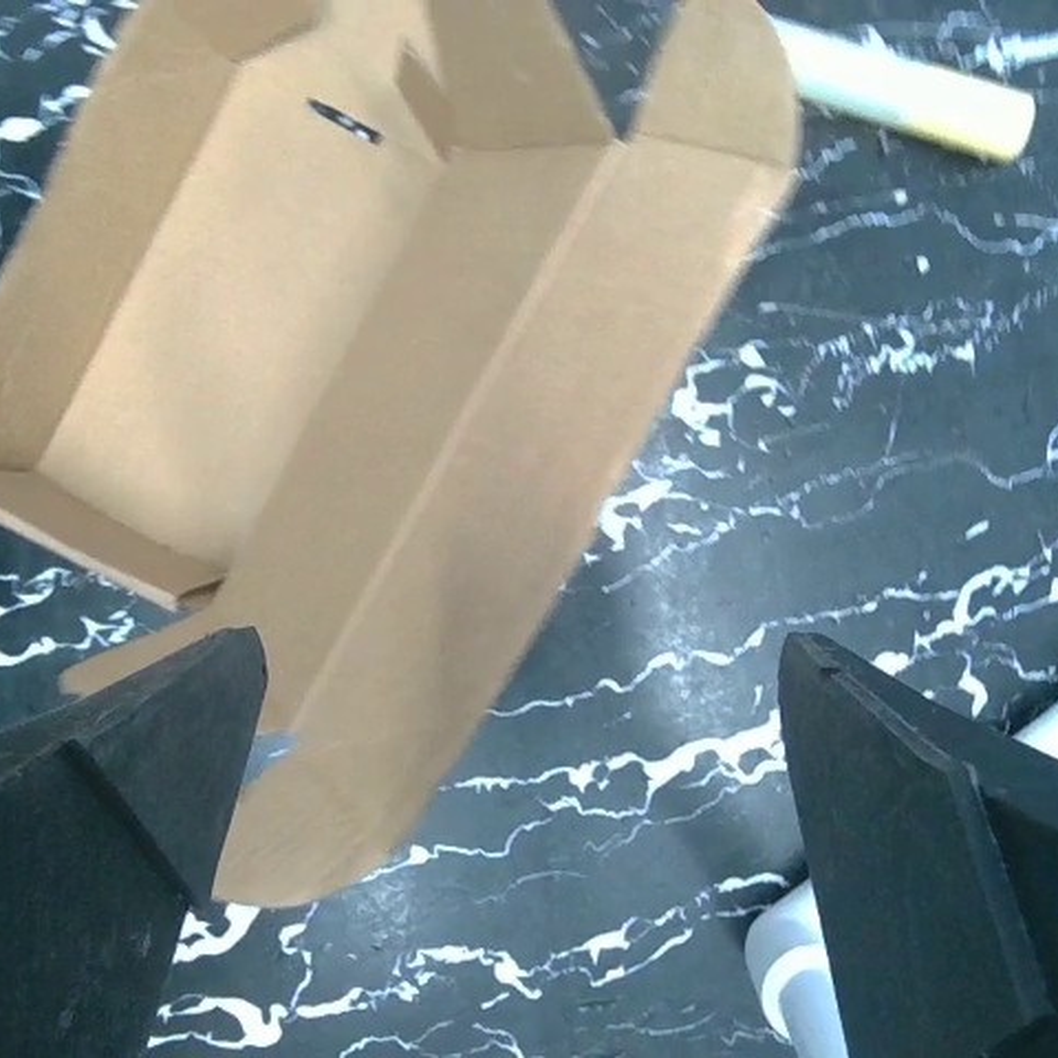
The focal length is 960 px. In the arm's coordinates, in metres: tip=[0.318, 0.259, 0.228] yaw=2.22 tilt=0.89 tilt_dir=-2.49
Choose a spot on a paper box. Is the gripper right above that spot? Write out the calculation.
Paper box: pixel (364, 287)
Spot straight below the gripper: (526, 619)
Offset right in the image ≈ -0.065 m
Offset up in the image ≈ 0.117 m
Image right, in the arm's axes = (cos(yaw), sin(yaw)) = (cos(2.22), sin(2.22)) = (-0.605, 0.797)
Image up, in the arm's axes = (-sin(yaw), cos(yaw)) = (-0.797, -0.605)
Move = offset right × image right + offset up × image up = -0.065 × (-0.605, 0.797) + 0.117 × (-0.797, -0.605) = (-0.054, -0.123) m
New position = tip + move = (0.318, 0.259) + (-0.054, -0.123) = (0.264, 0.136) m
Length of the move = √((-0.054)² + (-0.123)²) = 0.134 m
Lined up (within 0.02 m)? 0.134 ≥ 0.02, so no
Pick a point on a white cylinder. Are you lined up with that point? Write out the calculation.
White cylinder: pixel (929, 100)
Spot straight below the gripper: (526, 619)
Offset right in the image ≈ 0.143 m
Offset up in the image ≈ 0.180 m
Image right, in the arm's axes = (cos(yaw), sin(yaw)) = (cos(2.22), sin(2.22)) = (-0.605, 0.797)
Image up, in the arm's axes = (-sin(yaw), cos(yaw)) = (-0.797, -0.605)
Move = offset right × image right + offset up × image up = 0.143 × (-0.605, 0.797) + 0.180 × (-0.797, -0.605) = (-0.230, 0.005) m
New position = tip + move = (0.318, 0.259) + (-0.230, 0.005) = (0.088, 0.264) m
Length of the move = √((-0.230)² + 0.005²) = 0.230 m
Lined up (within 0.02 m)? 0.230 ≥ 0.02, so no
